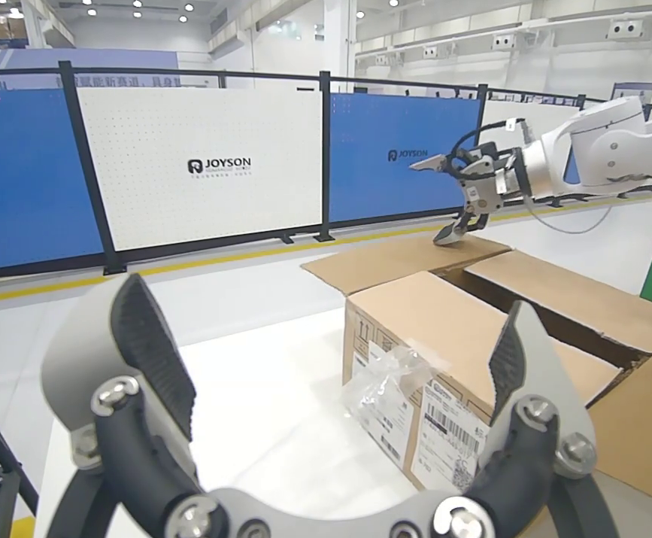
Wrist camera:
What distance separates the box at (425, 311) from the spot at (292, 458), in metres? Format: JSON

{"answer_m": 0.22}

What is the Euclidean distance between the spot at (371, 238) and the spot at (108, 132), in metres? Format: JSON

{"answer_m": 1.92}

Guess how far the spot at (623, 71) is from the lens. Report lengths in metres. Format: JSON

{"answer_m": 4.82}

Depth of the box at (425, 311) from the viewer, in metres? Format: JSON

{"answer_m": 0.37}

Estimate how far from the lens the spot at (292, 458) is. Report lengths in metres. Format: JSON

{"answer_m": 0.39}

Let me know the depth of the spot at (108, 132). Report lengths in metres. Format: JSON

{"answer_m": 2.08}

